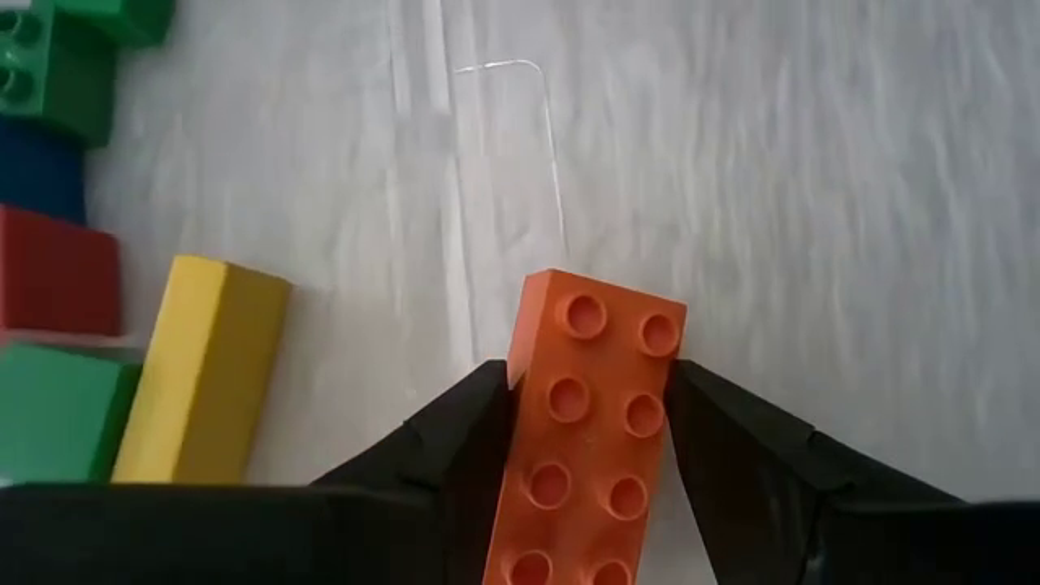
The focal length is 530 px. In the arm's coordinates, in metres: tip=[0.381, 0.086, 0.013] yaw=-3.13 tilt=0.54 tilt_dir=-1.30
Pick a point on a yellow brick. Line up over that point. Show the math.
Yellow brick: pixel (200, 374)
Going straight down, the gripper lands at: (573, 389)
Gap right in the image ≈ -0.081 m
Gap up in the image ≈ 0.003 m
Image right, in the arm's axes = (cos(yaw), sin(yaw)) = (cos(-3.13), sin(-3.13)) = (-1.000, -0.012)
Image up, in the arm's axes = (-sin(yaw), cos(yaw)) = (0.012, -1.000)
Move = gap right × image right + gap up × image up = -0.081 × (-1.000, -0.012) + 0.003 × (0.012, -1.000) = (0.081, -0.002) m
Target = tip + move = (0.381, 0.086) + (0.081, -0.002) = (0.462, 0.084) m
Length of the move = √(0.081² + (-0.002)²) = 0.081 m
Lined up to begin with (within 0.02 m)? 0.081 ≥ 0.02, so no
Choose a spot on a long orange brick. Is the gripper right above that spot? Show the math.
Long orange brick: pixel (593, 424)
Going straight down, the gripper lands at: (573, 389)
Gap right in the image ≈ 0.004 m
Gap up in the image ≈ -0.006 m
Image right, in the arm's axes = (cos(yaw), sin(yaw)) = (cos(-3.13), sin(-3.13)) = (-1.000, -0.012)
Image up, in the arm's axes = (-sin(yaw), cos(yaw)) = (0.012, -1.000)
Move = gap right × image right + gap up × image up = 0.004 × (-1.000, -0.012) + (-0.006) × (0.012, -1.000) = (-0.004, 0.006) m
Target = tip + move = (0.381, 0.086) + (-0.004, 0.006) = (0.377, 0.092) m
Length of the move = √((-0.004)² + 0.006²) = 0.007 m
Lined up (within 0.02 m)? 0.007 < 0.02, so yes
